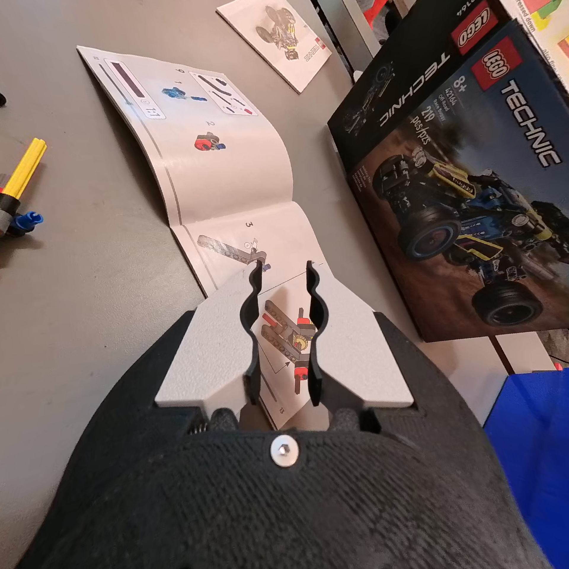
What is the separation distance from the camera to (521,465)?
0.191 metres

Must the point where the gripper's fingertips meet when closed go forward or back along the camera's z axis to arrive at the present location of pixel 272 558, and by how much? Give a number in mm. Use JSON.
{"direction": "back", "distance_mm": 115}

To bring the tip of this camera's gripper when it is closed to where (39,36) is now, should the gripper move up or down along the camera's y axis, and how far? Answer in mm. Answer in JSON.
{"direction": "up", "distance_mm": 130}

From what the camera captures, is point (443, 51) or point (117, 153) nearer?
point (117, 153)

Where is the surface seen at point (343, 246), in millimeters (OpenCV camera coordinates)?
(55, -36, 222)

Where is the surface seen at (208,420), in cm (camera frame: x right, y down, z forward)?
(-2.1, 3.8, 6.6)

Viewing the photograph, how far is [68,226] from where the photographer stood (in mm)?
119

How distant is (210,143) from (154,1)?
0.156m

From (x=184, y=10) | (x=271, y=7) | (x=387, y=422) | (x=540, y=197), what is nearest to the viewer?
(x=387, y=422)

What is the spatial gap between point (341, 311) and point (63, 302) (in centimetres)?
12.4

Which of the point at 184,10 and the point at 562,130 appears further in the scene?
the point at 184,10

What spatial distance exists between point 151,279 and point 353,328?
11.0cm

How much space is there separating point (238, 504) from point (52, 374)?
0.106 m

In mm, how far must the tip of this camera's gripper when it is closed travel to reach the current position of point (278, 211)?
57

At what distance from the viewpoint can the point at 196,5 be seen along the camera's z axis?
0.218 meters

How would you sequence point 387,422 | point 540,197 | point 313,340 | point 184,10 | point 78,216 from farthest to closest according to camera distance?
1. point 184,10
2. point 540,197
3. point 78,216
4. point 313,340
5. point 387,422

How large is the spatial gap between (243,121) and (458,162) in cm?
16.3

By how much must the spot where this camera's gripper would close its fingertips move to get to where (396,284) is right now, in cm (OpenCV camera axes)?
(11.6, 1.5, 9.4)

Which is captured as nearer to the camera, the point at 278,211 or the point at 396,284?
the point at 278,211

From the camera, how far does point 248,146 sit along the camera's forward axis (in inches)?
6.64

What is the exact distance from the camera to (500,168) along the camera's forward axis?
0.162m

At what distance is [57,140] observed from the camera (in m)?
0.128

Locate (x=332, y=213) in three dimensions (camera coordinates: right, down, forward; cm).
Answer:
(4.6, -6.8, 22.9)

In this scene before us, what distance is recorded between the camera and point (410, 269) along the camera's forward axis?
0.226 meters

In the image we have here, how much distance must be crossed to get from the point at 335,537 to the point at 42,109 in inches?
8.40

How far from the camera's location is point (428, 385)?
2.62 inches

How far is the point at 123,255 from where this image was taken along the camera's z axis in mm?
127
